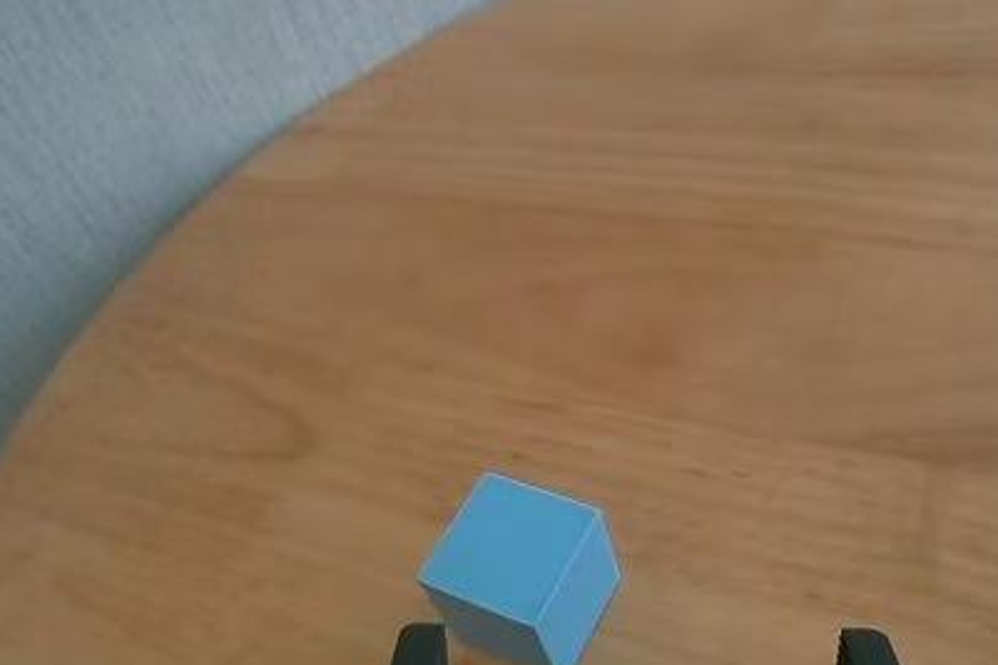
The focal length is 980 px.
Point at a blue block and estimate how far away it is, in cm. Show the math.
Location: (523, 574)
Opposite edges: (447, 531), (601, 612)
Span in the image = √((601 − 447)² + (612 − 531)²) = 174 px
Real span ≈ 4.0 cm
Depth = focal length × real span / span in the image = 980 × 4.0 / 174 = 22.5 cm
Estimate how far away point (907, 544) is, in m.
0.227
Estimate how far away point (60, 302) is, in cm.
37.3
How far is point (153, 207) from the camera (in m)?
0.377
